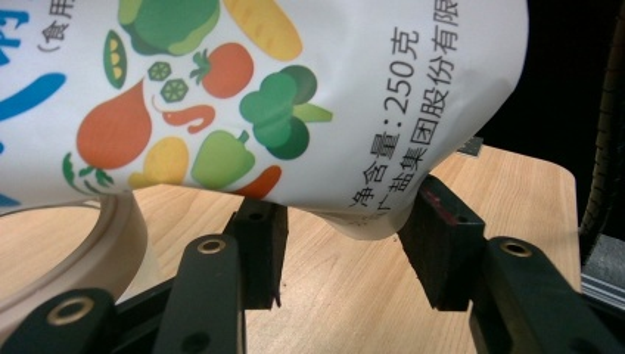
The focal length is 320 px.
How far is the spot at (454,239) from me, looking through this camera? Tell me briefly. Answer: The depth is 2.8 inches.
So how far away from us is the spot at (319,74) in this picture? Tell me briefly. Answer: Looks like 2.4 inches.
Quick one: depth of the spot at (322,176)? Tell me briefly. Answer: It's 2.6 inches away.
